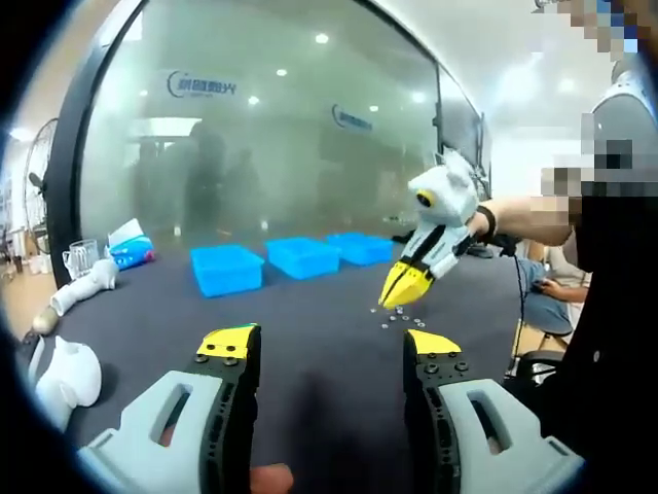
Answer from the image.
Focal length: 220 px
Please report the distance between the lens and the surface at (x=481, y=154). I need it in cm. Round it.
~106 cm

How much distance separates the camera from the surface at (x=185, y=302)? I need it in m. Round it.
~0.28 m

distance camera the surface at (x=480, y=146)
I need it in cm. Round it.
~104 cm

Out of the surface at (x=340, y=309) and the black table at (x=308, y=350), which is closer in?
the black table at (x=308, y=350)

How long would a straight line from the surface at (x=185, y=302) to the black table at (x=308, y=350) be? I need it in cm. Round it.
~22 cm

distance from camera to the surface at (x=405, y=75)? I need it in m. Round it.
~1.05 m

